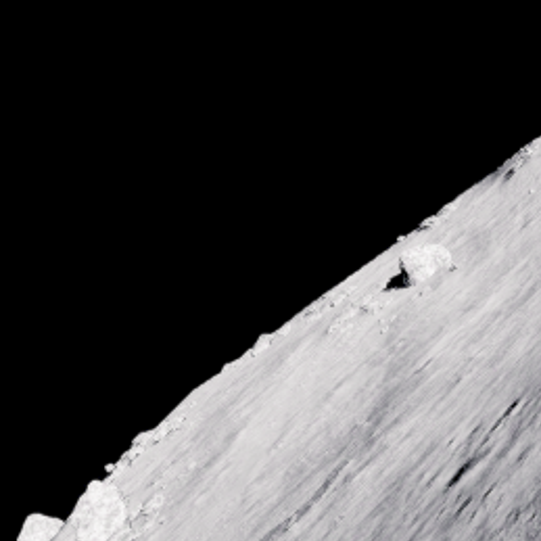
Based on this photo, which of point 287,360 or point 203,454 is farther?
point 287,360

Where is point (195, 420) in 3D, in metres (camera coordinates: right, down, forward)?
(-4.67, 10.32, 47.67)

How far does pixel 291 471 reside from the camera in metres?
29.0

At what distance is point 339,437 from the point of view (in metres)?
28.1

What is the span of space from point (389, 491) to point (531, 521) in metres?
8.22

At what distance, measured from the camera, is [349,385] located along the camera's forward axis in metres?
33.4

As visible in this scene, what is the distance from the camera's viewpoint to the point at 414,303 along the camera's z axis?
124 feet

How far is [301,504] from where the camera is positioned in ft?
80.8

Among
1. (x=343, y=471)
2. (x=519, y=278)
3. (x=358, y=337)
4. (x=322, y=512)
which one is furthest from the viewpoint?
(x=358, y=337)

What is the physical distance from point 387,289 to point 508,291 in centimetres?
1666

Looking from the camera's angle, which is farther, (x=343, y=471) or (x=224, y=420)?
(x=224, y=420)

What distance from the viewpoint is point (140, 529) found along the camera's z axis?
3668cm

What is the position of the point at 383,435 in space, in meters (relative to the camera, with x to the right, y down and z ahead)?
(4.23, 6.07, 24.14)

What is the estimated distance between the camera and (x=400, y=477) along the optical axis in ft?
63.3

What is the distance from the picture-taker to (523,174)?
47.0 m

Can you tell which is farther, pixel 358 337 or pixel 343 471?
pixel 358 337

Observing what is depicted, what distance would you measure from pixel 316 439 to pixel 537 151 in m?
30.9

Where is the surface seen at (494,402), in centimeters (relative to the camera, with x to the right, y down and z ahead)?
(642, 380, 1825)

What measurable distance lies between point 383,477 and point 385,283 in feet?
88.3

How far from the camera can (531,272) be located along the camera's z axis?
27644 mm

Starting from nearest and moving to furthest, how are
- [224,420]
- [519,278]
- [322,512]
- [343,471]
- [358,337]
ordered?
[322,512], [343,471], [519,278], [358,337], [224,420]

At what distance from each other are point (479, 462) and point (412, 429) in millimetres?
6977

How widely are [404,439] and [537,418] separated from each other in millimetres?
7887
